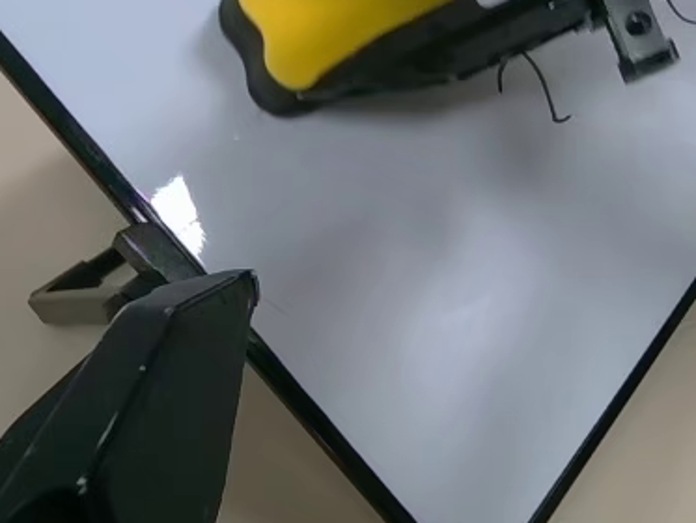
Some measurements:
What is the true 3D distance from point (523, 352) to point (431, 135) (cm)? Approx. 6.1cm
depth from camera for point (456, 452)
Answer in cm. Approx. 17.2cm
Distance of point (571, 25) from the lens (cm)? Approx. 17.9cm
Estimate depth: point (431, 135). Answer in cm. Approx. 19.1cm
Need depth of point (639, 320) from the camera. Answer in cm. Approx. 20.2cm
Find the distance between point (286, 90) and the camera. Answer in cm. Approx. 17.2cm
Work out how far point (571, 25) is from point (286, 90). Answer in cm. Approx. 7.4cm
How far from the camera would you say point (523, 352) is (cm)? Approx. 18.6cm
